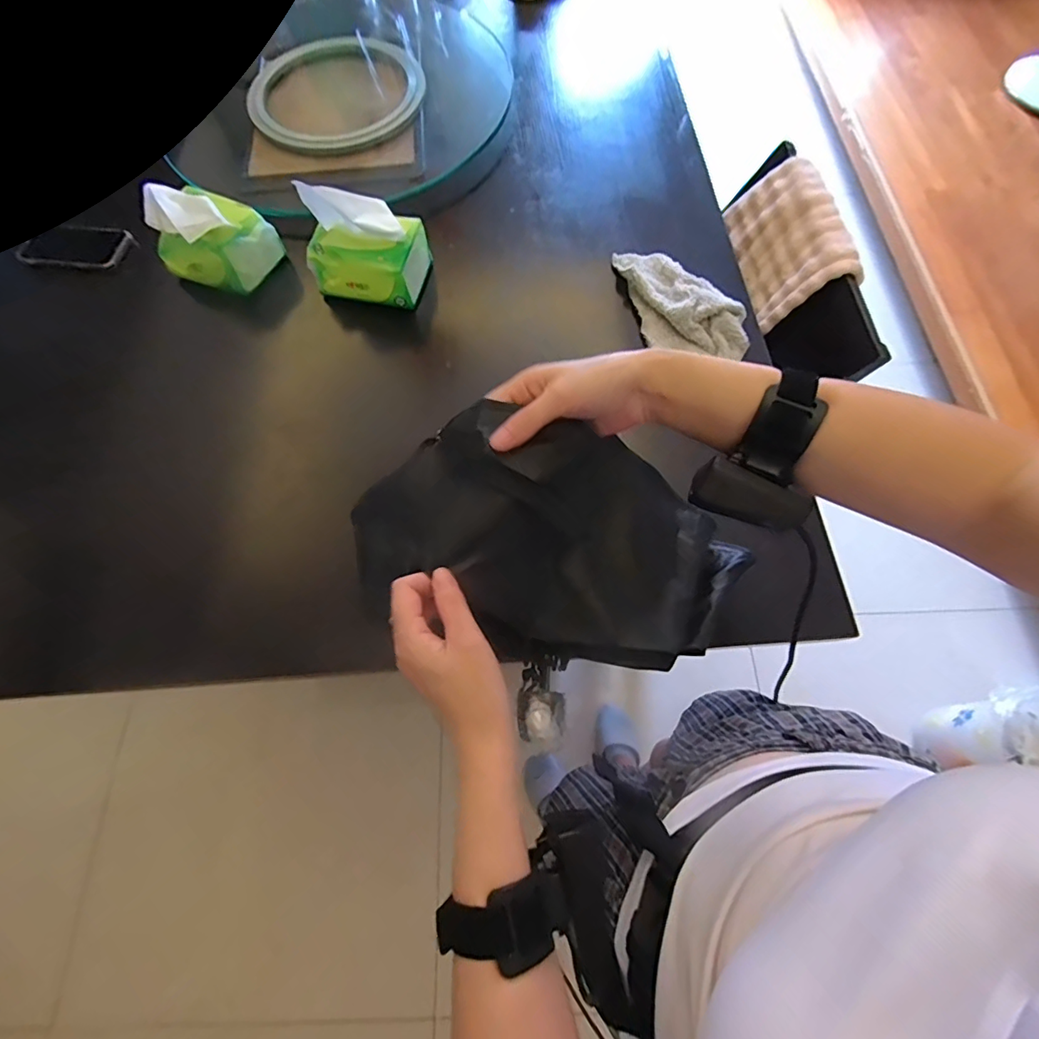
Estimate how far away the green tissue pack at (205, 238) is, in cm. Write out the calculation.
Opposite edges: (143, 210), (286, 255)
Real size ≈ 19.6 cm
Size in the image = √((286 - 143)² + (255 - 210)²) = 150 px
Focal length ≈ 480 px
Distance from the camera = focal length · real size / size in the image = 480 · 19.6 / 150 = 62.7 cm
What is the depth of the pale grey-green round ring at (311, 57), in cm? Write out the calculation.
Opposite edges: (247, 111), (425, 76)
Real size ≈ 29.8 cm
Size in the image = √((425 - 247)² + (111 - 76)²) = 181 px
Distance from the camera = focal length · real size / size in the image = 480 · 29.8 / 181 = 79.0 cm
